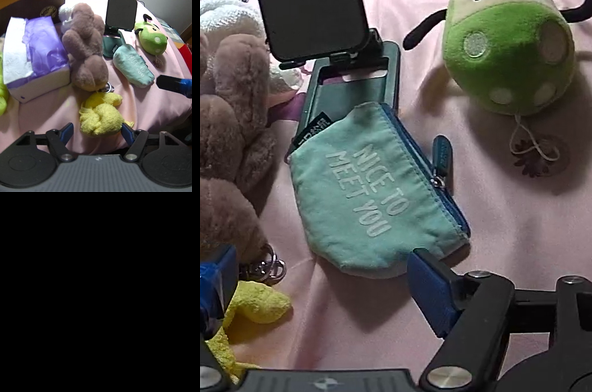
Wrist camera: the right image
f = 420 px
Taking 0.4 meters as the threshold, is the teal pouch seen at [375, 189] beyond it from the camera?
nope
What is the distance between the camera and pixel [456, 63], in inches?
approximately 9.1 inches
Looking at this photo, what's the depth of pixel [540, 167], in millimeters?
approximately 243 millimeters
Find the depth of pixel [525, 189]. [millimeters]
approximately 239 millimeters
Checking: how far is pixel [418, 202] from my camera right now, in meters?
approximately 0.237 meters
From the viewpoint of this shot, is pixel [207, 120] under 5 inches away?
nope
